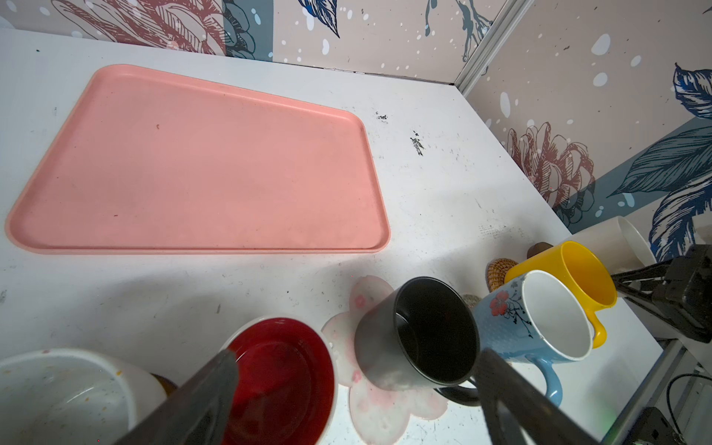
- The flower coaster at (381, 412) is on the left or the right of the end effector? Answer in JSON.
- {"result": "right"}
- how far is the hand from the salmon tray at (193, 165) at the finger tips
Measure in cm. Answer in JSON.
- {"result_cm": 31.9}
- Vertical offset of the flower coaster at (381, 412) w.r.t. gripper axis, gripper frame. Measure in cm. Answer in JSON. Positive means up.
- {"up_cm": -18.7}
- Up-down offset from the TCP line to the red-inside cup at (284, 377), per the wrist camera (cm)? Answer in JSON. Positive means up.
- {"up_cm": -13.6}
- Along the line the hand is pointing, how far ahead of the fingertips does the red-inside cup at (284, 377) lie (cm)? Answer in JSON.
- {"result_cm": 8.2}
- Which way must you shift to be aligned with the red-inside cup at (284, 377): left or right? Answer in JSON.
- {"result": "left"}
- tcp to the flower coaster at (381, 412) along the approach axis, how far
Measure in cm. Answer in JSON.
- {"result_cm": 8.0}
